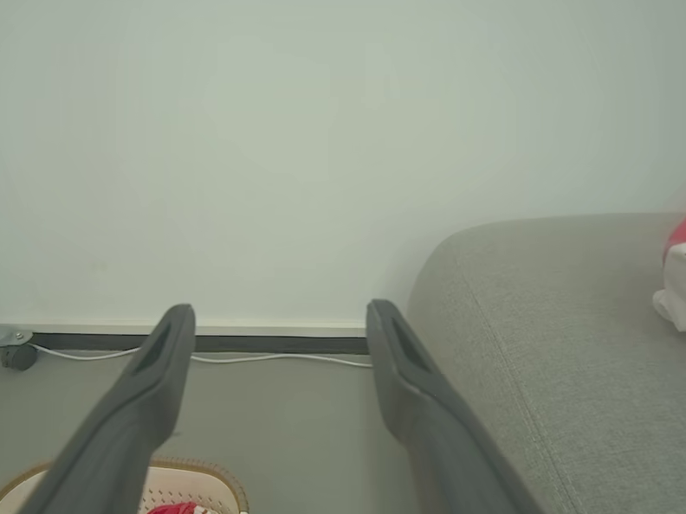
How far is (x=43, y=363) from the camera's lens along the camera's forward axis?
0.814m

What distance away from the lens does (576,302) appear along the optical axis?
0.386 m

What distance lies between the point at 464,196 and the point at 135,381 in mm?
686

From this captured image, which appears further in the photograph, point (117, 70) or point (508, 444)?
point (117, 70)

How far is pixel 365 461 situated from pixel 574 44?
2.111 feet

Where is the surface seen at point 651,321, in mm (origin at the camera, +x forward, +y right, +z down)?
(350, 227, 48)

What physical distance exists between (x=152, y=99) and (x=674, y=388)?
2.219 ft

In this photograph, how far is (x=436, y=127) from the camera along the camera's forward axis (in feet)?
2.163

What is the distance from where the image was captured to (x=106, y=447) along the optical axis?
2.51 inches

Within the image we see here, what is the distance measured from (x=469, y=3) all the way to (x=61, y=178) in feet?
2.211

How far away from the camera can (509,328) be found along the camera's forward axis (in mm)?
384

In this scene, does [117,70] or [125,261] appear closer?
[117,70]

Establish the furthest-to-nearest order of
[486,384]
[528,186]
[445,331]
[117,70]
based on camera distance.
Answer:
[528,186] > [117,70] > [445,331] > [486,384]

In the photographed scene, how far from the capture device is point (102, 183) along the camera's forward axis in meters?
0.682

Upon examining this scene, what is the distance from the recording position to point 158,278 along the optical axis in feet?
2.558

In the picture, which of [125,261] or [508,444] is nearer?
[508,444]

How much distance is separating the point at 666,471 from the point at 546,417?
6.7 cm

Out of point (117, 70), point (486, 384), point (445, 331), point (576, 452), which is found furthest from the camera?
point (117, 70)

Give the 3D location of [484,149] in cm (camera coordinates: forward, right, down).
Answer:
(67.8, 20.4, -15.9)

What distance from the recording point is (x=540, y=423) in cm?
30.2

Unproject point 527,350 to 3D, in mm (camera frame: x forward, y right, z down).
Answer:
(357, 141, 73)

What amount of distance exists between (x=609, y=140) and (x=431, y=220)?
10.37 inches

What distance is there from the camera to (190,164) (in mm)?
673
